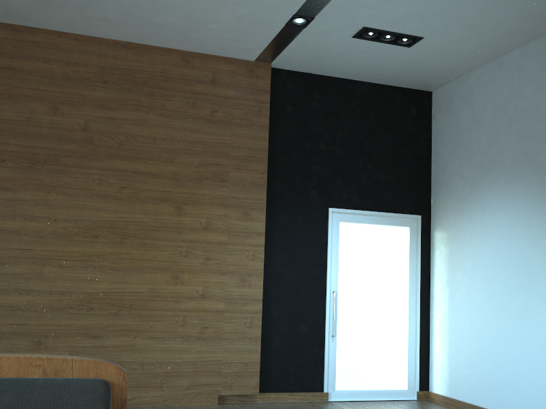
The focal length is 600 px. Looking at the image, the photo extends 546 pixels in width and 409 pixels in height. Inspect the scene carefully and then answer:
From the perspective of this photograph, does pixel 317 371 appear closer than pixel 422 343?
Yes

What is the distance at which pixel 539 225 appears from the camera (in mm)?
5688

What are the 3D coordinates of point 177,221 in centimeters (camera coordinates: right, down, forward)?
(-100, 17, 622)

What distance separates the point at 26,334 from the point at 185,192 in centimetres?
210

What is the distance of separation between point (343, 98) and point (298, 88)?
566mm

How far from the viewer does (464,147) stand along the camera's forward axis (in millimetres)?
6870

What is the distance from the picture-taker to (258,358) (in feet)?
20.8

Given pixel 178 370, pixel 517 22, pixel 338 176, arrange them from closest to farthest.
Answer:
pixel 517 22, pixel 178 370, pixel 338 176

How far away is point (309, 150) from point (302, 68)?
0.92 m

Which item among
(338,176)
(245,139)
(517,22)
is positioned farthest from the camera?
(338,176)

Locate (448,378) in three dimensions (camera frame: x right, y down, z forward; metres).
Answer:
(1.96, 1.95, 6.74)

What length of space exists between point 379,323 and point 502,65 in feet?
10.1

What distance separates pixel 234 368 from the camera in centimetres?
622

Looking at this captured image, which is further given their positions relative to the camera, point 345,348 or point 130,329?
point 345,348

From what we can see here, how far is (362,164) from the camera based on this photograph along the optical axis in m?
7.12

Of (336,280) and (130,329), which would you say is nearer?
(130,329)

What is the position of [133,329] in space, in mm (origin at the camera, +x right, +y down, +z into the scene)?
(-1396, 1249, 5939)

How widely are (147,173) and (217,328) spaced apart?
177cm

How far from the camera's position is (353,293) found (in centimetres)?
692

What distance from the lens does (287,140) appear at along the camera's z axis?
22.5ft

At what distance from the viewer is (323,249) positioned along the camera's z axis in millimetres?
6832

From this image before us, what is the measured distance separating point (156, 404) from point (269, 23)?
153 inches

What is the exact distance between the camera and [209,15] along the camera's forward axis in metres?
5.65
